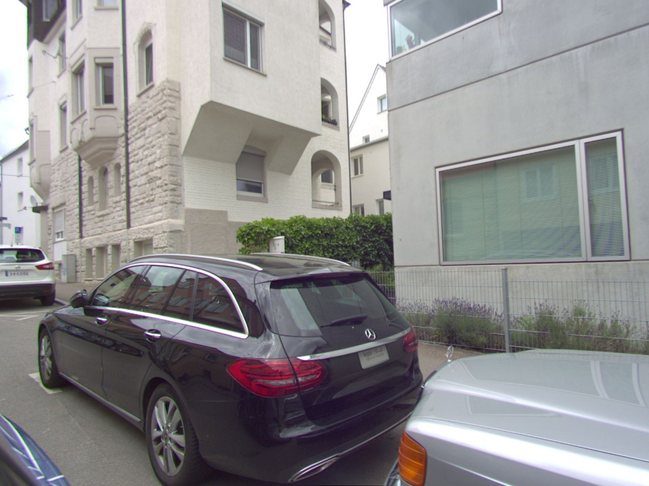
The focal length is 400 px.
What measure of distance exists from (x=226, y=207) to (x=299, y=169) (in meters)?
3.46

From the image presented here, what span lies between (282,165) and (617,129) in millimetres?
10286

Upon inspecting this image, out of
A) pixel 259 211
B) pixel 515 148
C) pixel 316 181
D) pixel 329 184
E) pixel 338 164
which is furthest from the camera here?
pixel 329 184

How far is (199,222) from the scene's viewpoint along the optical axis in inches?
462

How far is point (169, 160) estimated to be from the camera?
11.3 meters

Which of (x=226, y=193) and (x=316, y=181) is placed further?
(x=316, y=181)

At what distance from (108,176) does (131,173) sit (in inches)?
95.5

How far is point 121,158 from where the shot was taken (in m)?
13.7

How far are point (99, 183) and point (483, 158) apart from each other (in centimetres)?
1401

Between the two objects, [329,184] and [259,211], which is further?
[329,184]

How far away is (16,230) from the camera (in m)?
34.6

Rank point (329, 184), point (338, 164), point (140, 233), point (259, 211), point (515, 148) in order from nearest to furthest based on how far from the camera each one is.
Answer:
point (515, 148) → point (140, 233) → point (259, 211) → point (338, 164) → point (329, 184)

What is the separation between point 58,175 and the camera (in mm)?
18808

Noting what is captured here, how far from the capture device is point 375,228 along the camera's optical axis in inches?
439

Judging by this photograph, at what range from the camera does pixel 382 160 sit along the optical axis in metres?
24.3

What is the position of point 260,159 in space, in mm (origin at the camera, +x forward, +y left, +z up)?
(13708, 2139, 2713)

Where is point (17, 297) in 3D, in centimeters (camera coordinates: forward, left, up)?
(1034, 754, -132)

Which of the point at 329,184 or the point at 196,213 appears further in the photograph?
the point at 329,184

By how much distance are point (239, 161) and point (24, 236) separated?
29511 millimetres

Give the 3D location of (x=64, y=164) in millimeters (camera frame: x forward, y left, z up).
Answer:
(18108, 11264, 3317)

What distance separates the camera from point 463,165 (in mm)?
6621

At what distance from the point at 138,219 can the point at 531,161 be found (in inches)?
437

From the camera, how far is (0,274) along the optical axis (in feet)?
32.6
